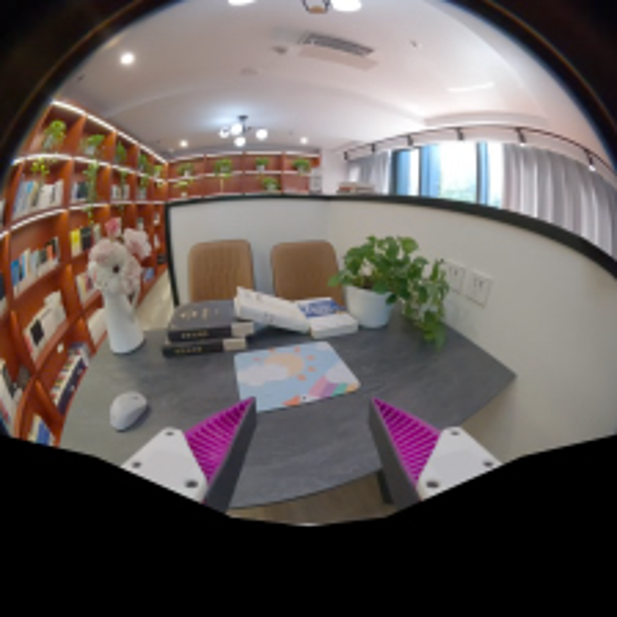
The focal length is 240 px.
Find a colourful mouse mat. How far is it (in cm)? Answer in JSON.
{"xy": [296, 373], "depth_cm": 53.6}
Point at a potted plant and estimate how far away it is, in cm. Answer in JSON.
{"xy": [392, 276], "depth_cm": 61.6}
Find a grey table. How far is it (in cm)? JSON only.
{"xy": [414, 373], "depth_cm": 53.7}
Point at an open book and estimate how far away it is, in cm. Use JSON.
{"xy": [296, 312], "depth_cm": 72.7}
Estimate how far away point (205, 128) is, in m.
2.46
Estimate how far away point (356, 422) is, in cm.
40.9
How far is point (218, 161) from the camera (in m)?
3.79
